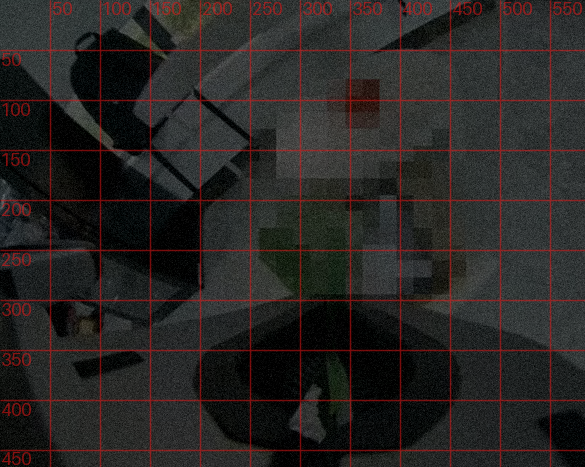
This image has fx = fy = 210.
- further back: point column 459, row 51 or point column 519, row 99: Point column 459, row 51
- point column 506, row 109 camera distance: 33.5 cm
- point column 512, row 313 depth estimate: 24.7 cm
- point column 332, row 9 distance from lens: 48.5 cm
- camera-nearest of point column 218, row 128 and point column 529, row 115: Point column 529, row 115
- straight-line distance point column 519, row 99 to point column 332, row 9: 68.9 cm
